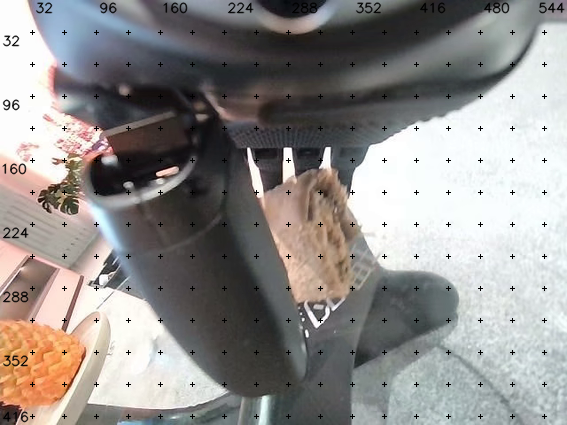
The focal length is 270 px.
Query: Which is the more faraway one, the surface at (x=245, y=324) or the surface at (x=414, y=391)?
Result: Between the surface at (x=245, y=324) and the surface at (x=414, y=391), the one lying at greater depth is the surface at (x=414, y=391).
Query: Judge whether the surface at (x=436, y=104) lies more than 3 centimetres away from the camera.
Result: yes
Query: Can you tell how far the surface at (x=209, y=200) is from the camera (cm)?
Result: The surface at (x=209, y=200) lies at roughly 6.0 centimetres from the camera.
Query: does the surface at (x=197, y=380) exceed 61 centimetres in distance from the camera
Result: yes
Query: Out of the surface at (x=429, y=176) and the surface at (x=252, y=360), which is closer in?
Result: Checking the surface at (x=429, y=176) against the surface at (x=252, y=360), the one with less depth is the surface at (x=252, y=360).
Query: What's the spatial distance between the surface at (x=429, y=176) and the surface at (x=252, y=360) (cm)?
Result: Taking depth into account, the surface at (x=429, y=176) and the surface at (x=252, y=360) are 64.6 centimetres apart.
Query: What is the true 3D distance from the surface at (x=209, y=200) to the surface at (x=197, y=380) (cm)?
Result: The estimated distance from the surface at (x=197, y=380) to the surface at (x=209, y=200) is 87.7 centimetres.
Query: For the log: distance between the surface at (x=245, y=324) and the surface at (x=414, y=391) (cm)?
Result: Taking depth into account, the surface at (x=245, y=324) and the surface at (x=414, y=391) are 44.5 centimetres apart.
